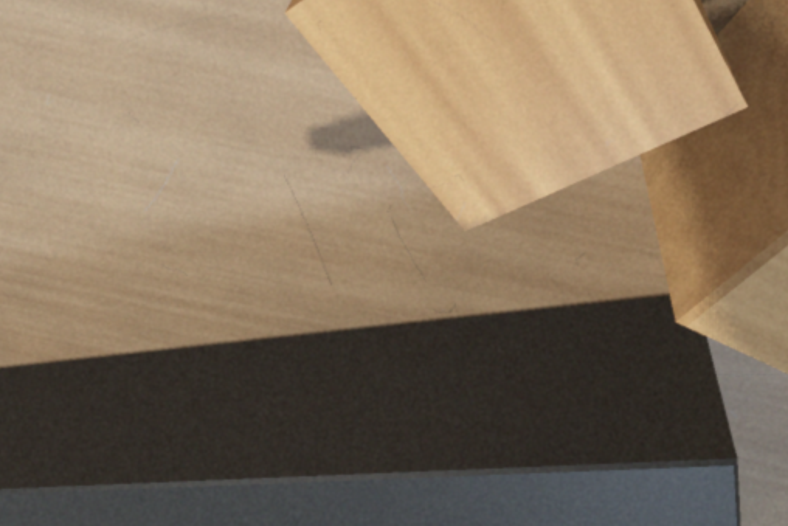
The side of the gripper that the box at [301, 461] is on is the left.
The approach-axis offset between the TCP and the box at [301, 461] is 3.2 centimeters.
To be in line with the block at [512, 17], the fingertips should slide 1.0 centimeters right.
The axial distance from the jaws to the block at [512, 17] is 0.8 centimeters.
